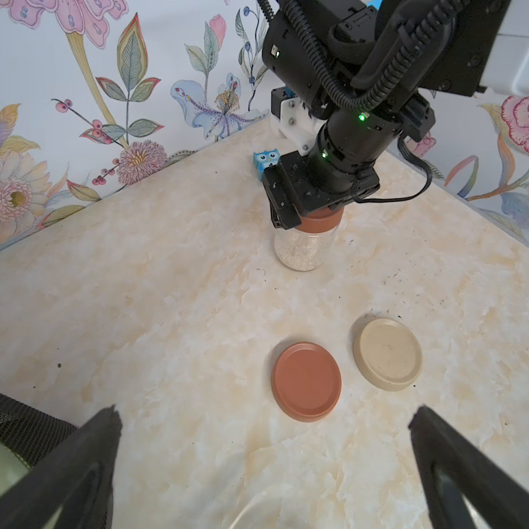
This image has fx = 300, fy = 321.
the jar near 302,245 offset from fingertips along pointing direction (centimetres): 29.3
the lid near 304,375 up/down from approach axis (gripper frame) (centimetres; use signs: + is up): -18.7
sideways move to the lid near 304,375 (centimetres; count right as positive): 4.5
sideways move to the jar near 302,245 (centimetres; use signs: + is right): 4.6
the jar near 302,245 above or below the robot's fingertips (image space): above
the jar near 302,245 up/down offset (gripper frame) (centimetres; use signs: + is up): -7.5
